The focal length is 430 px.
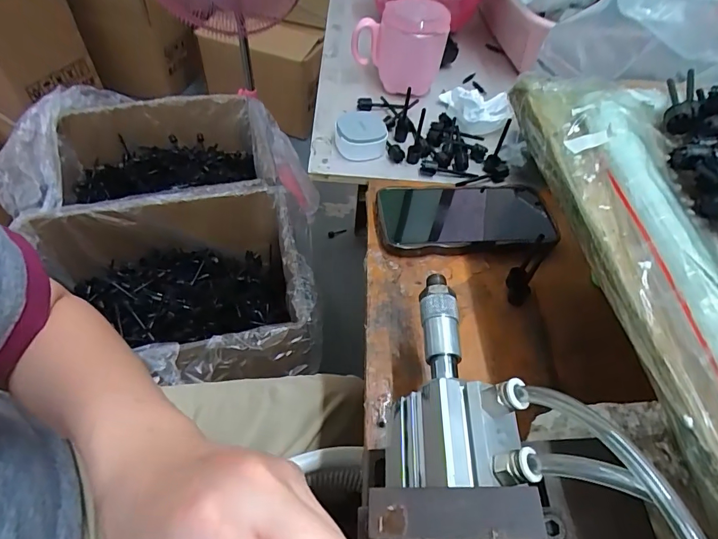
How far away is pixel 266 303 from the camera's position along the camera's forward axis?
0.86 m

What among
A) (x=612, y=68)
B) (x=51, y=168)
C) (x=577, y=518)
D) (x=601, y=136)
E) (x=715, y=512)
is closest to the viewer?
(x=715, y=512)

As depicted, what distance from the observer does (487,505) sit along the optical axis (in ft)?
0.57

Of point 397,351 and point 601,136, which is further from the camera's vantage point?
point 397,351

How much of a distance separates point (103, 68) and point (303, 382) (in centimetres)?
187.3

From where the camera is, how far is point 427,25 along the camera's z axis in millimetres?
478

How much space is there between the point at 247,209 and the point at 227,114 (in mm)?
306

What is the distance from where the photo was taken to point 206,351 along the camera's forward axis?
1.972ft

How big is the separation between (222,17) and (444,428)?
0.97 meters

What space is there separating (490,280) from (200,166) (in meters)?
0.79

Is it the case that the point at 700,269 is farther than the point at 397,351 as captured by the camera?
No

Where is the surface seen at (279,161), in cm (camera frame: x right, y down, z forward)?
(-19.1, -26.0, 103.1)

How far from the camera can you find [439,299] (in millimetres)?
271

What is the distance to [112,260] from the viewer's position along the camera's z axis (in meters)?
0.84

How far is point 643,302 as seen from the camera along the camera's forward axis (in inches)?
7.89

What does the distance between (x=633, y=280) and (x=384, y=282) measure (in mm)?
196

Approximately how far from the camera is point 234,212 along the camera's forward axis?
801 mm

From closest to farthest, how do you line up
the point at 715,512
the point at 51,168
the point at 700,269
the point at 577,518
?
the point at 715,512 < the point at 700,269 < the point at 577,518 < the point at 51,168

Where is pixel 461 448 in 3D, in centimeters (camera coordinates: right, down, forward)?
(4.7, 8.2, 19.5)

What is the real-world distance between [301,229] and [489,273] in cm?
55.1

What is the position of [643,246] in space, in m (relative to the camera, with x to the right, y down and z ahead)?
(0.143, -0.011, 0.215)

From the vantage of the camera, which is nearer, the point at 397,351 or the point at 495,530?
the point at 495,530

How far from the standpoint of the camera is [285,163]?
40.74 inches
